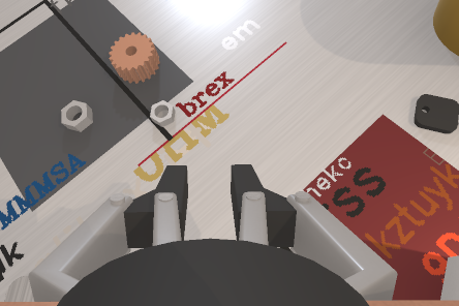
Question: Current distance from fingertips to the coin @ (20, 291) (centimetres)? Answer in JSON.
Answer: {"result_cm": 12}

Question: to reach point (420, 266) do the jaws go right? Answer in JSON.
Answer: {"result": true}

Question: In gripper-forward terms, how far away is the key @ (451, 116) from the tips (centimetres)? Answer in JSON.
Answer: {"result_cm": 5}

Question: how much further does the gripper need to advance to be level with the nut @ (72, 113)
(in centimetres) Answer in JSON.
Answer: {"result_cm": 8}

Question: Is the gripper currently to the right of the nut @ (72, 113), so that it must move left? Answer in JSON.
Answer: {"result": true}

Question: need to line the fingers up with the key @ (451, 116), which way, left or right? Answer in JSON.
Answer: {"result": "right"}

